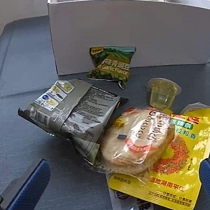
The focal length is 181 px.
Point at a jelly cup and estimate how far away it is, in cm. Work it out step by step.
Pixel: (163, 94)
Endpoints: (149, 89), (174, 99)
Size in pixels = √((174 − 149)² + (99 − 89)²) = 27 px
Real size ≈ 3.8 cm
Distance = focal length × real size / size in pixels = 181 × 3.8 / 27 = 25.5 cm
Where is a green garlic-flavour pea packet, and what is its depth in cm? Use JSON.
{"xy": [113, 64], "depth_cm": 25.4}
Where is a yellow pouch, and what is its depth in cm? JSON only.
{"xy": [185, 168], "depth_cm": 15.8}
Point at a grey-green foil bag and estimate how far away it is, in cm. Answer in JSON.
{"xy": [73, 112], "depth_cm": 18.5}
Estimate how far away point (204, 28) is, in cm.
26.6
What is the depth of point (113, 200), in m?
0.166
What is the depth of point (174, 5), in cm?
22.1
